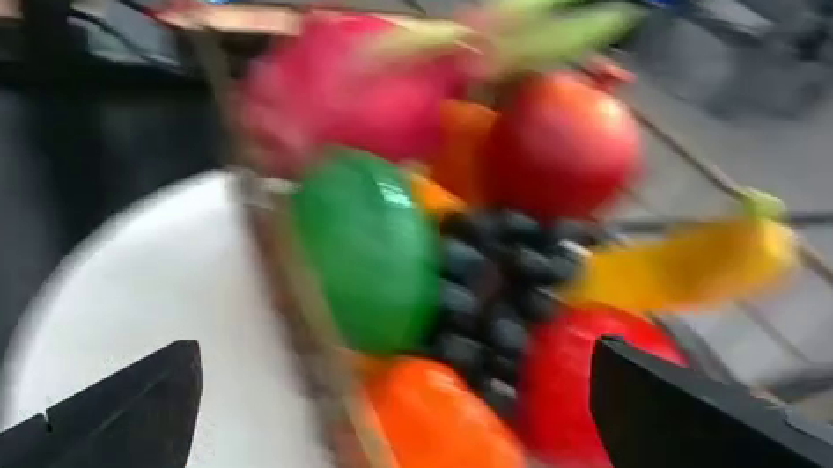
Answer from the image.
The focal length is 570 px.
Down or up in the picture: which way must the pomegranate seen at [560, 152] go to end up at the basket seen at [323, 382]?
down
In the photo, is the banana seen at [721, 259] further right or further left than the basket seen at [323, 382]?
right
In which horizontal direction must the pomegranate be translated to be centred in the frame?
left
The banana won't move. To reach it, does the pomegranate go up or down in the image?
down
